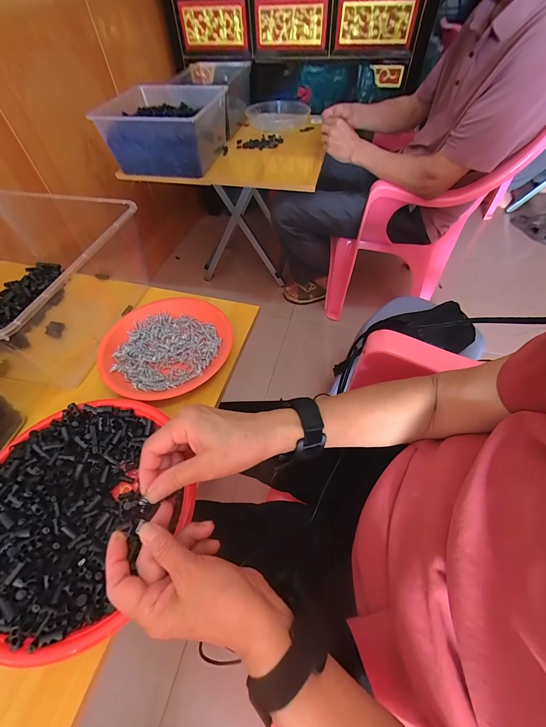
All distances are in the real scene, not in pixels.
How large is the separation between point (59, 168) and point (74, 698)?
1169 mm

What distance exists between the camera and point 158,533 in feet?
0.824

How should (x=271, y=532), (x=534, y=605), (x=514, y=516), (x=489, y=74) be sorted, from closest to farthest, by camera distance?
(x=534, y=605) < (x=514, y=516) < (x=271, y=532) < (x=489, y=74)

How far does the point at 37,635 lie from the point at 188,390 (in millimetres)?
263

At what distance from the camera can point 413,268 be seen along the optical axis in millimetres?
1044

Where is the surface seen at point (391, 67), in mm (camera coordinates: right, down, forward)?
(454, -1135, 1136)

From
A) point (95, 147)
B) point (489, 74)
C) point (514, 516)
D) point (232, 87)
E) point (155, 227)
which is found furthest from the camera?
point (155, 227)

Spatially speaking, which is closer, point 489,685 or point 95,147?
point 489,685

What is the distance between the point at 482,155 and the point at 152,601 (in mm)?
1009

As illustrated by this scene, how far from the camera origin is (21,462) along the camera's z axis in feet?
1.071

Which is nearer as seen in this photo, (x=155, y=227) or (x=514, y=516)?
(x=514, y=516)

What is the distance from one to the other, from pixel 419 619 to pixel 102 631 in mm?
273

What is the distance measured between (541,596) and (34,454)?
457 mm

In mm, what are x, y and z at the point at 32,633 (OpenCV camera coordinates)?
(-207, 233, 256)

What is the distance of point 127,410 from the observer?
377 mm

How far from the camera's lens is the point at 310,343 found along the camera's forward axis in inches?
46.31

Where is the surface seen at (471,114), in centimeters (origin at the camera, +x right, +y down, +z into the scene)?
(44.8, -56.4, 67.0)

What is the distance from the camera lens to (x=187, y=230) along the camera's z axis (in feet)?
5.395

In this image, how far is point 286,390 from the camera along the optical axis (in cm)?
111.7

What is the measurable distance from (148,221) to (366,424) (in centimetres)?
151.8

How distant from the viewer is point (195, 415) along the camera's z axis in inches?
10.45

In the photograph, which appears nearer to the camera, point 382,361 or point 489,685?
point 489,685

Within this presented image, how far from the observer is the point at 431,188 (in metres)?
0.746
